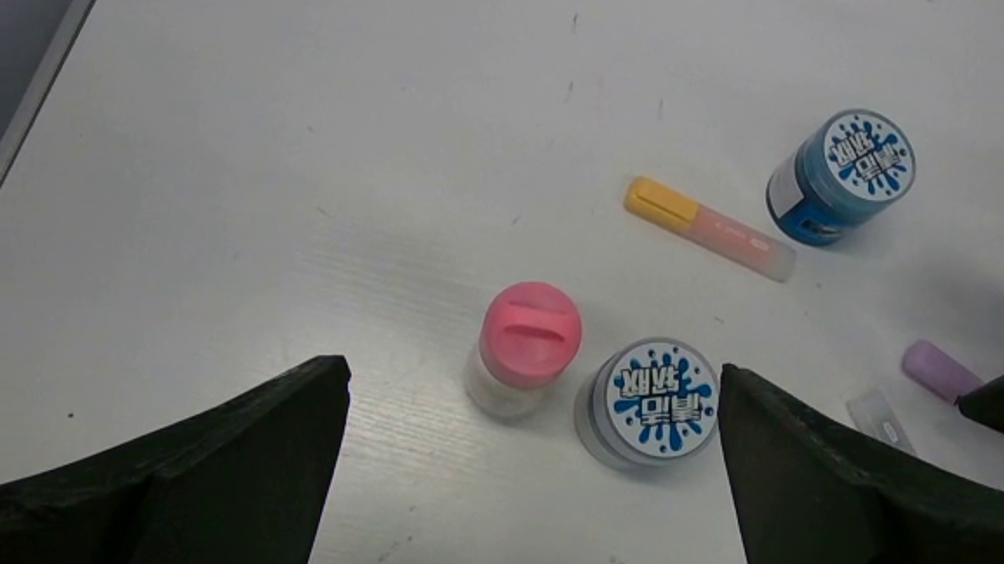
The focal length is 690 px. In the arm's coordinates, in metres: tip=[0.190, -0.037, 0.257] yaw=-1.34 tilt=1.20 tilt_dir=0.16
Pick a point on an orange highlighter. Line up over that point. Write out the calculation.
Orange highlighter: at (651, 201)
Where the gripper would land: (462, 464)
Offset right in the picture ≈ 0.108 m
Offset up in the picture ≈ 0.164 m
Picture right, in the arm's axes = (cos(yaw), sin(yaw)) = (cos(-1.34), sin(-1.34)) = (0.229, -0.973)
Picture up, in the arm's axes = (-sin(yaw), cos(yaw)) = (0.973, 0.229)
Move = offset right × picture right + offset up × picture up = 0.108 × (0.229, -0.973) + 0.164 × (0.973, 0.229) = (0.184, -0.068) m
Target = tip + move = (0.190, -0.037) + (0.184, -0.068) = (0.374, -0.105) m
Length of the move = √(0.184² + (-0.068)²) = 0.196 m
Lined up before the move (within 0.02 m)? 0.196 ≥ 0.02, so no
